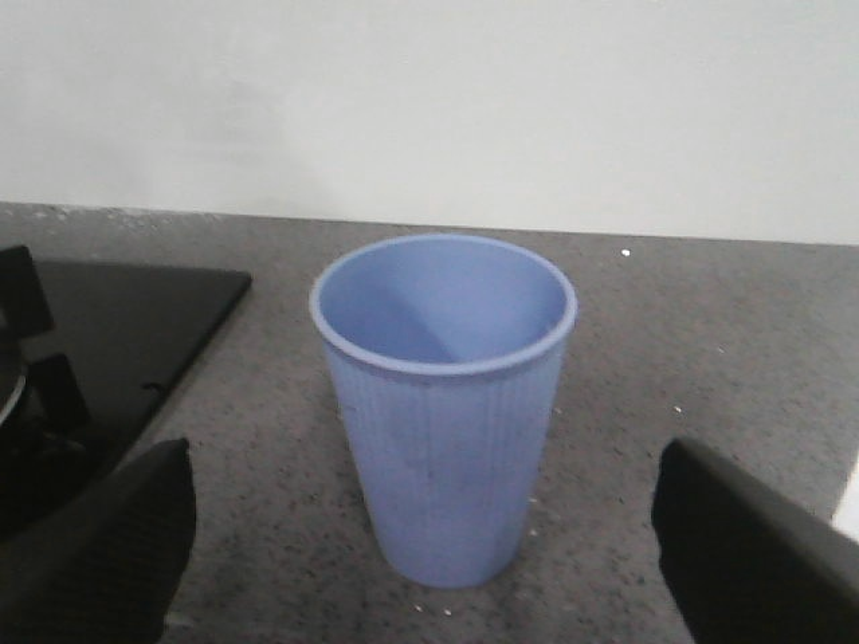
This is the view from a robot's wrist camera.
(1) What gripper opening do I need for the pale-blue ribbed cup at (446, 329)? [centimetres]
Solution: 6.8 cm
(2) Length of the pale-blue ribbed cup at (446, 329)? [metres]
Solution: 0.120 m
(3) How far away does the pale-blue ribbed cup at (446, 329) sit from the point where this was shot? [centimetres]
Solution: 24.0 cm
